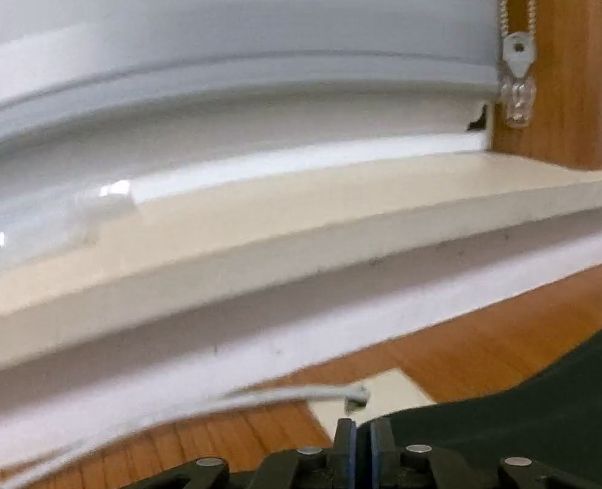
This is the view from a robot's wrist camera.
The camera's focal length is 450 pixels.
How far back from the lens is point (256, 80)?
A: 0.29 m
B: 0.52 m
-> A: 0.29 m
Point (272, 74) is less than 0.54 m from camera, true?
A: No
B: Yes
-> B: Yes
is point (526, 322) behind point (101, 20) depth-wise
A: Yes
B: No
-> A: Yes
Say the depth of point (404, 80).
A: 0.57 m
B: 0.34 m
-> B: 0.34 m
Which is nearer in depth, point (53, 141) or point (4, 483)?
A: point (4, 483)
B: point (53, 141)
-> A: point (4, 483)
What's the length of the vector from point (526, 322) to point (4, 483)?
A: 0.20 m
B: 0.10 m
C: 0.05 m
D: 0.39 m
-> D: 0.39 m
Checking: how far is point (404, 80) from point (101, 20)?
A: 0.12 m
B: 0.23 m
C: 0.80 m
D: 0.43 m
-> B: 0.23 m
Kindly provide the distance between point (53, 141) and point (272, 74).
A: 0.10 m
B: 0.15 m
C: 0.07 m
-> B: 0.15 m
